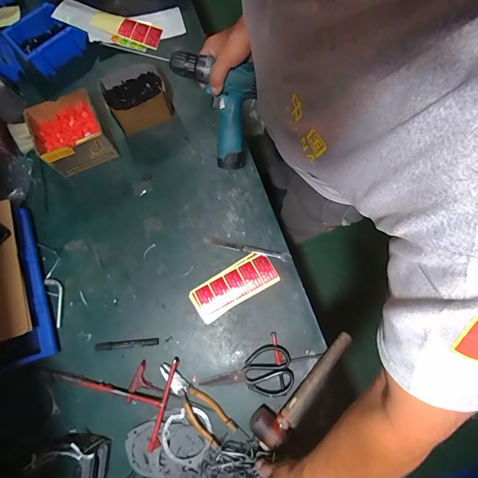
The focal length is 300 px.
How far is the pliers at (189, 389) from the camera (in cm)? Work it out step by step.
Edge pixels: (161, 364), (219, 449)
Real size parallel to the image plane ≈ 21.4 cm
Size in the image = √((219 - 161)² + (449 - 364)²) = 103 px
Distance = focal length · real size / size in the image = 300 · 21.4 / 103 = 62.3 cm
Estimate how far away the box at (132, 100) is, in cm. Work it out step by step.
Edge pixels: (126, 67), (150, 129)
Real size parallel to the image plane ≈ 16.7 cm
Size in the image = √((150 - 126)² + (129 - 67)²) = 66 px
Distance = focal length · real size / size in the image = 300 · 16.7 / 66 = 75.9 cm
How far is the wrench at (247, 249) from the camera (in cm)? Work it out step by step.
Edge pixels: (205, 239), (291, 259)
Real size parallel to the image plane ≈ 20.9 cm
Size in the image = √((291 - 205)² + (259 - 239)²) = 88 px
Distance = focal length · real size / size in the image = 300 · 20.9 / 88 = 71.2 cm
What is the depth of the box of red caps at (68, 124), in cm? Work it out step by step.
Edge pixels: (55, 99), (85, 171)
Real size parallel to the image plane ≈ 18.7 cm
Size in the image = √((85 - 55)² + (171 - 99)²) = 78 px
Distance = focal length · real size / size in the image = 300 · 18.7 / 78 = 71.9 cm
